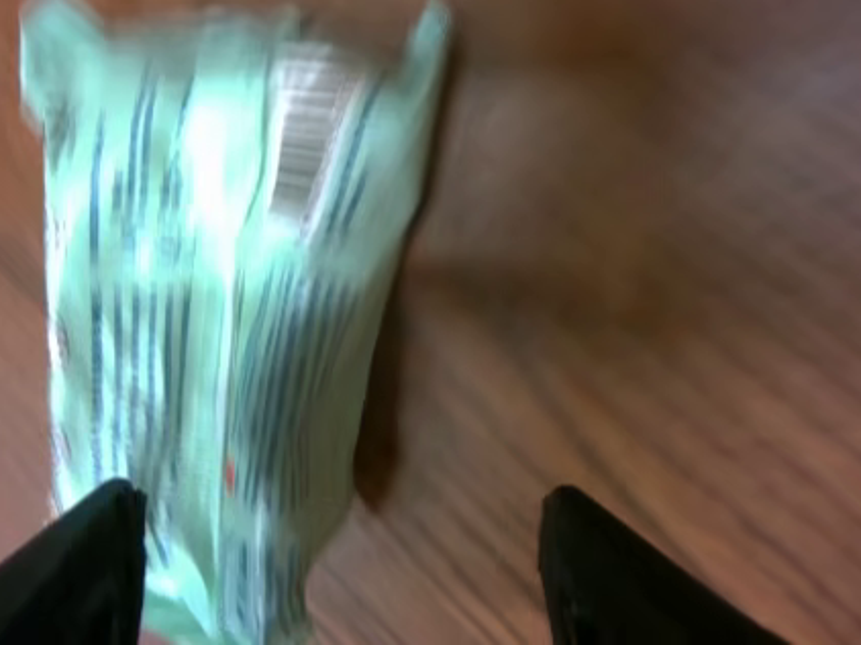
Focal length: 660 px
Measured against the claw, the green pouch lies left.
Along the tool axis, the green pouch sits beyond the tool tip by 38 millimetres.
